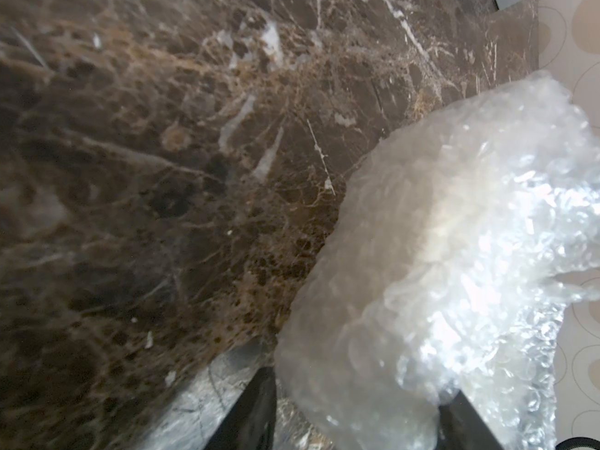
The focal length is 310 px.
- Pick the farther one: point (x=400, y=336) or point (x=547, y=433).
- Point (x=547, y=433)
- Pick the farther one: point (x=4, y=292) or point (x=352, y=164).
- Point (x=352, y=164)
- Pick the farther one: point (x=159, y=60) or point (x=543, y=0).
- Point (x=543, y=0)
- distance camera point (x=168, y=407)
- 104 millimeters
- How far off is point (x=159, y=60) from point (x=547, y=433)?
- 179 millimeters
